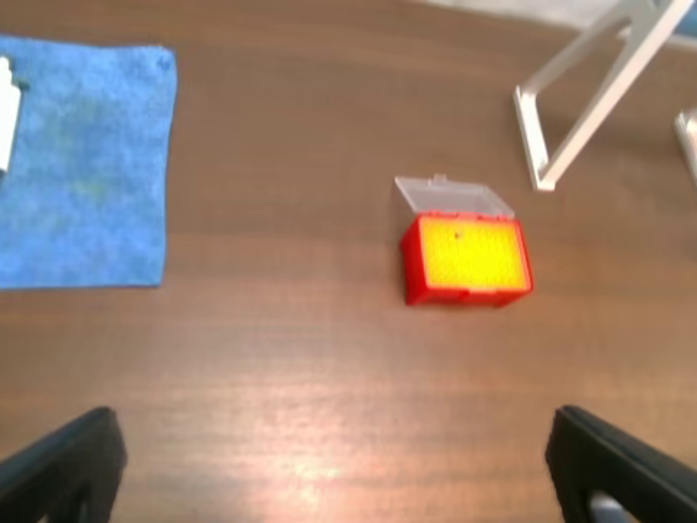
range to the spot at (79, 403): 39.8 cm.
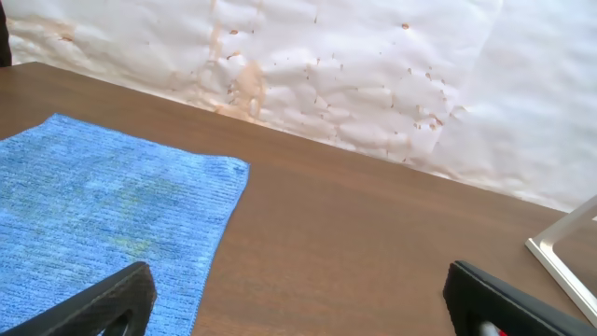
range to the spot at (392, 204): 48.7 cm.
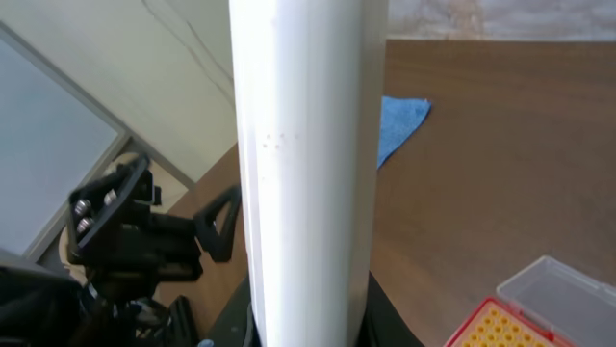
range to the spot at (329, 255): 6.0 cm.
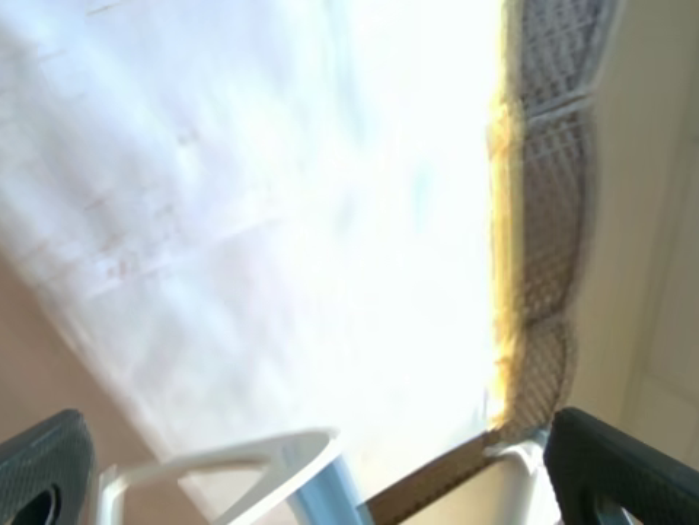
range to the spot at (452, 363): 101.9 cm.
